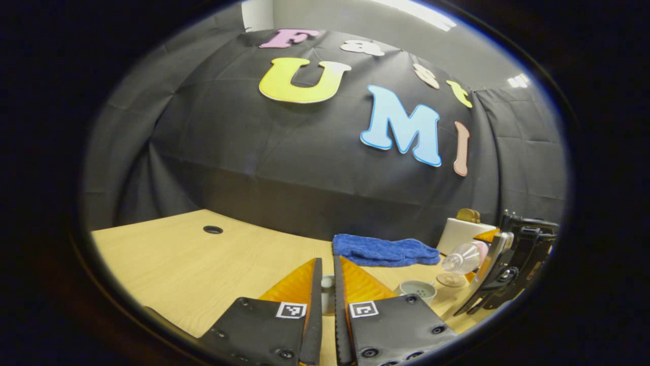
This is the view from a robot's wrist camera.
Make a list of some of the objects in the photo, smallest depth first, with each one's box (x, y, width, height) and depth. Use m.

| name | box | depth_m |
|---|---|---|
| blue towel | [333, 234, 107, 33] | 0.392 |
| yellow letter U | [259, 57, 92, 47] | 0.480 |
| blue letter M | [361, 85, 80, 82] | 0.548 |

